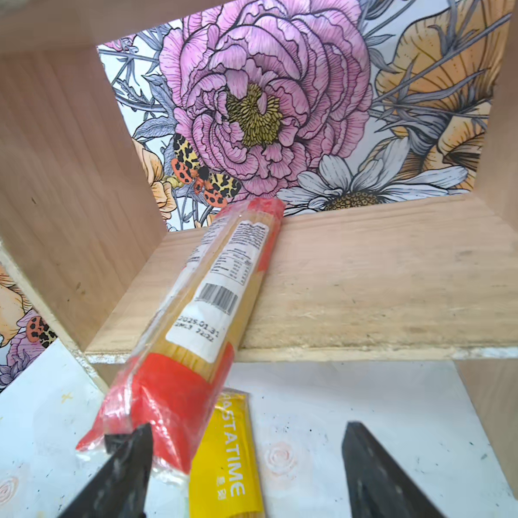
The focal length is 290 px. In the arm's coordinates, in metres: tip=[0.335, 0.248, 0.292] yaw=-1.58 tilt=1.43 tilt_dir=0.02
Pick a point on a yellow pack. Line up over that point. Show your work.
Yellow pack: pixel (226, 495)
Spot straight below the gripper: below the image
Gap right in the image ≈ -0.079 m
Gap up in the image ≈ 0.079 m
Image right, in the arm's axes = (cos(yaw), sin(yaw)) = (cos(-1.58), sin(-1.58)) = (-0.009, -1.000)
Image up, in the arm's axes = (-sin(yaw), cos(yaw)) = (1.000, -0.009)
Move = gap right × image right + gap up × image up = -0.079 × (-0.009, -1.000) + 0.079 × (1.000, -0.009) = (0.080, 0.078) m
Goal = tip + move = (0.335, 0.248) + (0.080, 0.078) = (0.415, 0.326) m
Distance to move = √(0.080² + 0.078²) = 0.112 m
Lined up before moving (within 0.02 m)? 0.112 ≥ 0.02, so no
